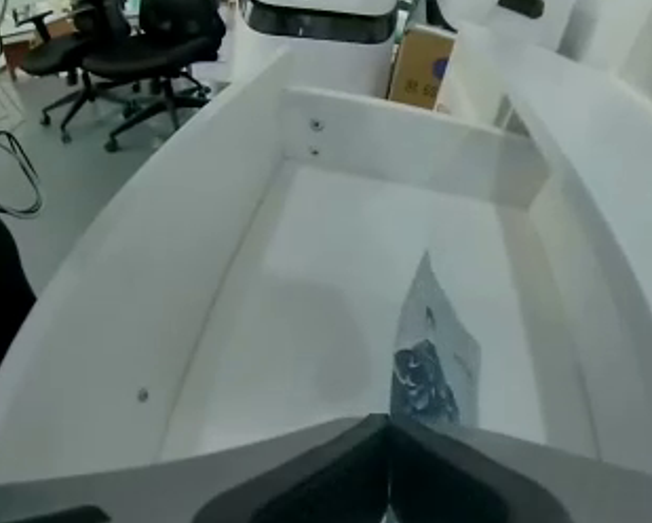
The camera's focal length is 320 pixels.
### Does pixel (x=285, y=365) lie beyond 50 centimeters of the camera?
No.

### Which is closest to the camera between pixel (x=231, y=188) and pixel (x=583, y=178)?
Pixel (x=583, y=178).

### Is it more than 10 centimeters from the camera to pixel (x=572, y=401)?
Yes.

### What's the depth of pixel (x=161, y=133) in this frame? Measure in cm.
152.3 centimeters.

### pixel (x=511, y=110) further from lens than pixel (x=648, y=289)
Yes.

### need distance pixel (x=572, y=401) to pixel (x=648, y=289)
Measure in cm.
14.0 centimeters.

